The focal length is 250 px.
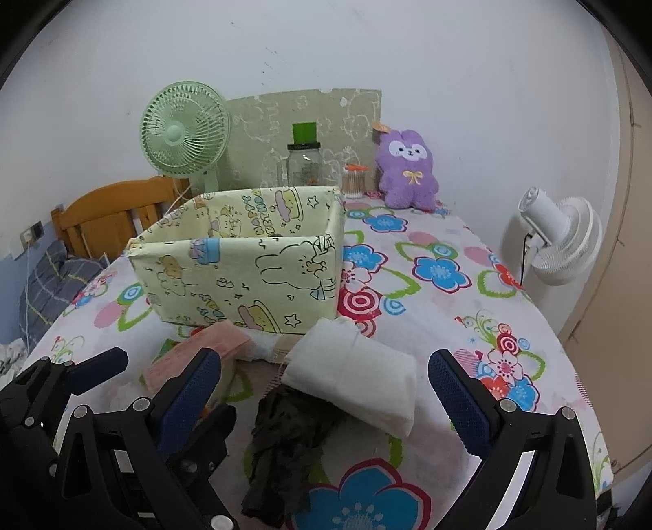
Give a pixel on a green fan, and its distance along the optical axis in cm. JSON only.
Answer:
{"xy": [183, 135], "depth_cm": 37.1}

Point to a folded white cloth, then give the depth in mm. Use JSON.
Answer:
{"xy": [359, 375], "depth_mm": 147}

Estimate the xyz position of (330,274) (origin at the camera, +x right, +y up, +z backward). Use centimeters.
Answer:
(0.4, 0.4, -18.1)

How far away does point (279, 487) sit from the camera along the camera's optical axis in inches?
3.59

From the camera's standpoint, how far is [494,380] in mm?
163

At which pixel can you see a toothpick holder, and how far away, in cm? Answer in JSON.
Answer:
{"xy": [353, 182], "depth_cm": 55.5}

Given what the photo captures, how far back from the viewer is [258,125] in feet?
1.84

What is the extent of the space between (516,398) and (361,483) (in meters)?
0.14

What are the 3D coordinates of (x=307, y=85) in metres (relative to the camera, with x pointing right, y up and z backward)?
(-0.041, 0.489, -0.493)

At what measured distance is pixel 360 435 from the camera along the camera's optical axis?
14.4 centimetres

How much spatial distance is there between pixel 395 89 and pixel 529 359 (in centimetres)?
63.7

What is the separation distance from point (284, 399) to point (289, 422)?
23 millimetres

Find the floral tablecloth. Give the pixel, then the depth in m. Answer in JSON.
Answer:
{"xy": [448, 310], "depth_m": 0.243}

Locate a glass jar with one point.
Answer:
[304,163]

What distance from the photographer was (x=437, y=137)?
540 millimetres

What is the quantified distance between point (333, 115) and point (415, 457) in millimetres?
673

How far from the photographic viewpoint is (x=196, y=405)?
8.0 cm

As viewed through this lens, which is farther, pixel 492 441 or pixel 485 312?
pixel 485 312

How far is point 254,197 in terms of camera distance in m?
0.30

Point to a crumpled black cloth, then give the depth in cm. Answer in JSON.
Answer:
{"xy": [285, 440], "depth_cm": 10.9}

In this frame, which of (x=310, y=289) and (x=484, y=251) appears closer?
(x=310, y=289)

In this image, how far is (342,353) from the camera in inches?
6.25

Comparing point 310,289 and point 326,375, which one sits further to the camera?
point 310,289
